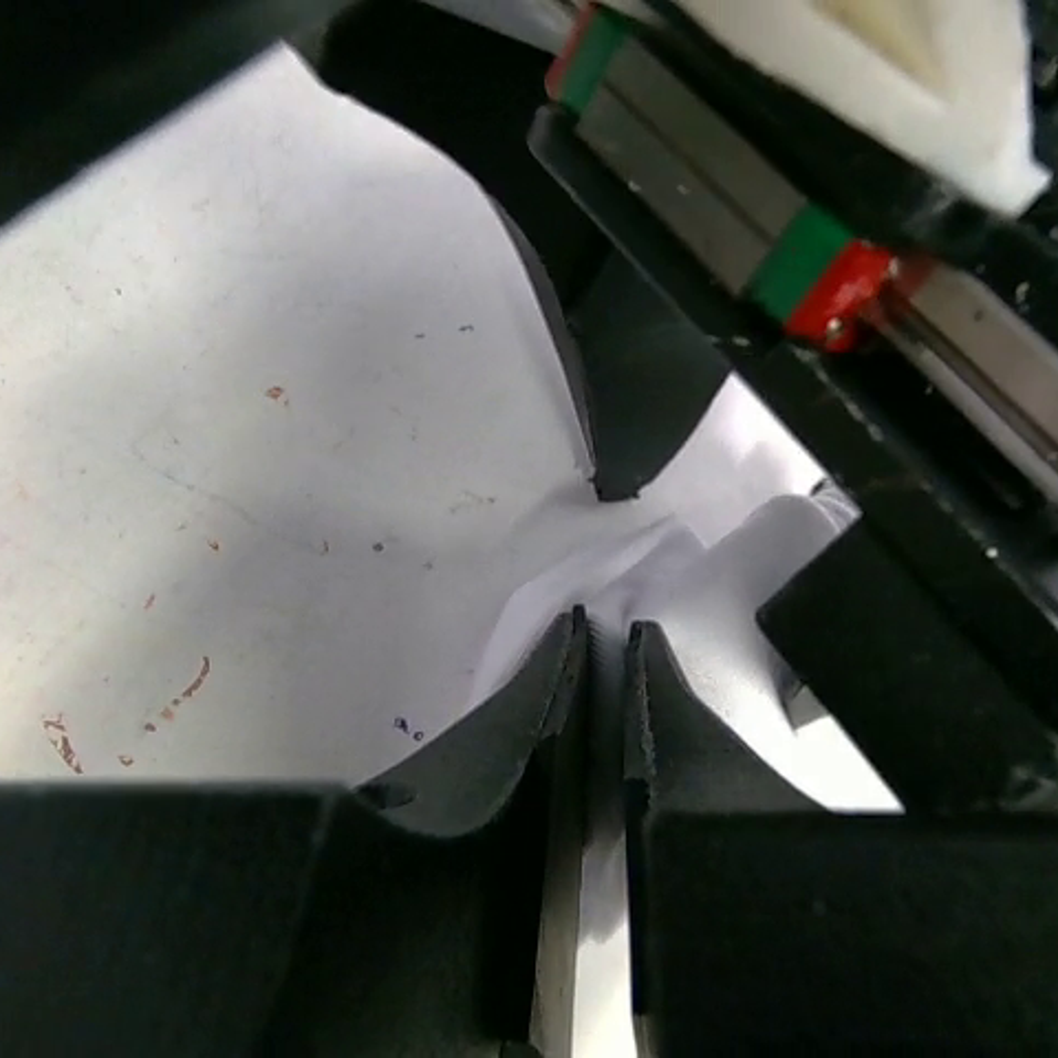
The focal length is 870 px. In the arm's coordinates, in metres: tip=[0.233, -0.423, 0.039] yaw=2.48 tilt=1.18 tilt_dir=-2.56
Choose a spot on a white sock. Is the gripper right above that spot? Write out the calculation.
White sock: pixel (662, 563)
Spot straight below the gripper: (530, 642)
Gap right in the image ≈ 0.015 m
Gap up in the image ≈ 0.015 m
Image right, in the arm's axes = (cos(yaw), sin(yaw)) = (cos(2.48), sin(2.48)) = (-0.789, 0.614)
Image up, in the arm's axes = (-sin(yaw), cos(yaw)) = (-0.614, -0.789)
Move = gap right × image right + gap up × image up = 0.015 × (-0.789, 0.614) + 0.015 × (-0.614, -0.789) = (-0.021, -0.003) m
New position = tip + move = (0.233, -0.423) + (-0.021, -0.003) = (0.212, -0.426) m
Length of the move = √((-0.021)² + (-0.003)²) = 0.021 m
Lined up (within 0.02 m)? 0.021 ≥ 0.02, so no
